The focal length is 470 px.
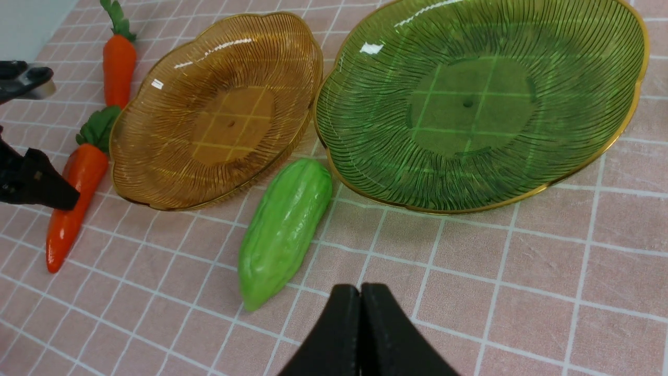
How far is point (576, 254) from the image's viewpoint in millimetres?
307

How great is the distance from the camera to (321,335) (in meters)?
0.089

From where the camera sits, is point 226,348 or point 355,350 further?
point 226,348

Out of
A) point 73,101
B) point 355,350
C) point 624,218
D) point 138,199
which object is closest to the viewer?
point 355,350

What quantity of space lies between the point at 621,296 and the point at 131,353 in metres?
0.379

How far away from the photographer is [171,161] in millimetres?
515

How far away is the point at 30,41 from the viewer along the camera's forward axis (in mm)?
818

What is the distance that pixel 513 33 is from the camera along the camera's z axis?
416 millimetres

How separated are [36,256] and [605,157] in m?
0.571

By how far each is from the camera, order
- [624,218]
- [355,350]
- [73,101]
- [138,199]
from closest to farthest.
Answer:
[355,350] < [624,218] < [138,199] < [73,101]

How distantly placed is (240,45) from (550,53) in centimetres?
32.7

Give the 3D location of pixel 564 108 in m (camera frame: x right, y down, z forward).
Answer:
(0.168, -0.067, 0.362)

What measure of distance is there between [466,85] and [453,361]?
231mm

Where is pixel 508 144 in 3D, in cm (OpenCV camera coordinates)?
(12.7, -4.0, 36.7)

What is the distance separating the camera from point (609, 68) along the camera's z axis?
13.79 inches

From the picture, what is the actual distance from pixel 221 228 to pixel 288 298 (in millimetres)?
111

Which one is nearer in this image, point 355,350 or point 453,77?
point 355,350

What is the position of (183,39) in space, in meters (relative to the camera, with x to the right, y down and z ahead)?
(-0.223, -0.219, 0.661)

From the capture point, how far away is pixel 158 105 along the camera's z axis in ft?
1.799

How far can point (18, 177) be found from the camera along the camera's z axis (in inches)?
17.35

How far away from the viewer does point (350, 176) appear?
1.242 feet

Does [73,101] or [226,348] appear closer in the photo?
[226,348]

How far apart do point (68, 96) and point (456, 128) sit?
61.2 cm
